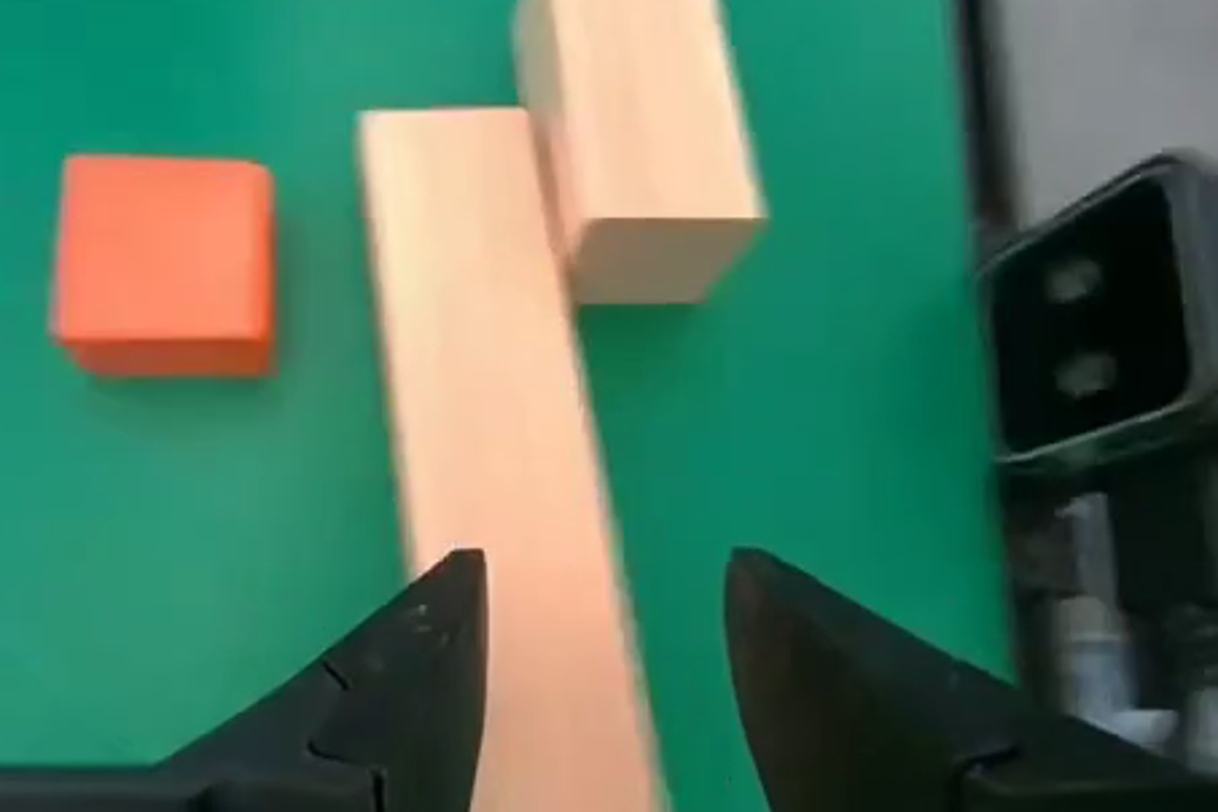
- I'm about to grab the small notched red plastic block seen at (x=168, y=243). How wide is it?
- approximately 3.1 centimetres
